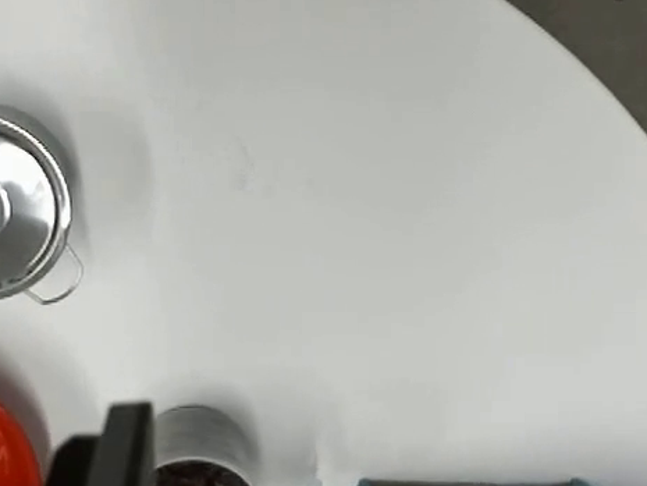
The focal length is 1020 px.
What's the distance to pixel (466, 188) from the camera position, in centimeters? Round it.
62 cm
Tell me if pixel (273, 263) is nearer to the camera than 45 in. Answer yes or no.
Yes
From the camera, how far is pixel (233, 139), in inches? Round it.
23 in
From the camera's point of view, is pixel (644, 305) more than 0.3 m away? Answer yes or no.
Yes
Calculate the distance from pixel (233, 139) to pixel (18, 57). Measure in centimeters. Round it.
13 cm
